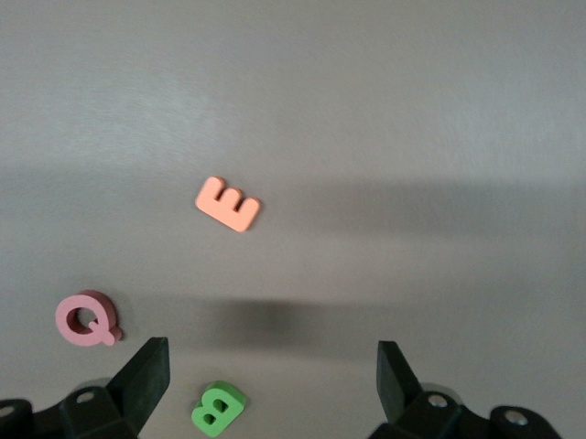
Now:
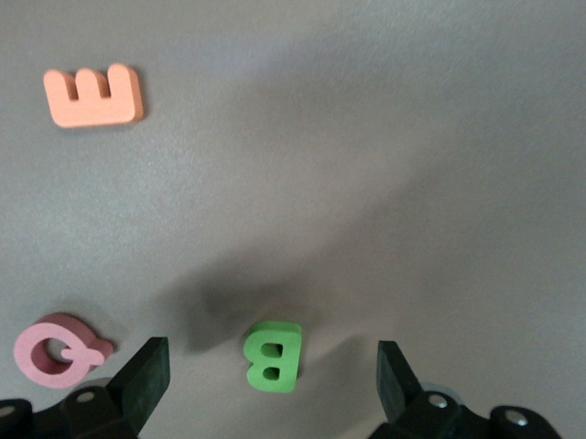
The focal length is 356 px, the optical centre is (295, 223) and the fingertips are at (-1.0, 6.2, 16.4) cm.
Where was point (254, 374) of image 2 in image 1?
[198, 413]
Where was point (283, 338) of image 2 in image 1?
[231, 402]
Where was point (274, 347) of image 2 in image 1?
[221, 405]
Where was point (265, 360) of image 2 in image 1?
[211, 408]
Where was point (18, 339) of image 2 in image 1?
[64, 299]
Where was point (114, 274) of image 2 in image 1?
[158, 289]
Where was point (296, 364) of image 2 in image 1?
[228, 423]
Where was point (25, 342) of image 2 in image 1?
[68, 303]
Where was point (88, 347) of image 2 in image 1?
[109, 328]
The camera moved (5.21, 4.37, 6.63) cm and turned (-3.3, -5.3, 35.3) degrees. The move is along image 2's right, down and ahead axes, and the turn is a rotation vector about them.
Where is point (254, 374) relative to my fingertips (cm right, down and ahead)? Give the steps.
In image 1: (198, 413)
Lens distortion: small
Corrected for the turn = (198, 413) rotated by (3.3, 5.3, -35.3) degrees = (349, 398)
Shift in x = 349 - 254 = 95 px
Pixels from centre = 349 - 295 = 54 px
Depth = (focal length × move right - pixels from centre × move ahead) / shift = (356 × 5.21 - 54 × 6.63) / 95 = (1854.76 - 358.02) / 95 = 1496.74 / 95 = 15.8 cm
Right of the camera = (x - centre x) × depth / focal length = (254 - 295) × 15.8 / 356 = -1.8 cm
Down from the camera = (y - centre y) × depth / focal length = (374 - 223) × 15.8 / 356 = 6.7 cm
Offset = (right, down, depth) - fingertips = (-1.8, 6.7, 15.8) - (-1.0, 6.2, 16.4) = (-0.8, 0.5, -0.6) cm
Between the fingers? yes
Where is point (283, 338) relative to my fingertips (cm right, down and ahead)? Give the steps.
In image 1: (231, 402)
Lens distortion: small
Corrected for the turn = (231, 402) rotated by (3.3, 5.3, -35.3) degrees = (369, 373)
Shift in x = 369 - 283 = 86 px
Pixels from centre = 369 - 295 = 74 px
Depth = (focal length × move right - pixels from centre × move ahead) / shift = (356 × 5.21 - 74 × 6.63) / 86 = (1854.76 - 490.62) / 86 = 1364.14 / 86 = 15.9 cm
Right of the camera = (x - centre x) × depth / focal length = (283 - 295) × 15.9 / 356 = -0.5 cm
Down from the camera = (y - centre y) × depth / focal length = (338 - 223) × 15.9 / 356 = 5.1 cm
Offset = (right, down, depth) - fingertips = (-0.5, 5.1, 15.9) - (-1.0, 6.2, 16.4) = (0.5, -1.1, -0.5) cm
Between the fingers? maybe
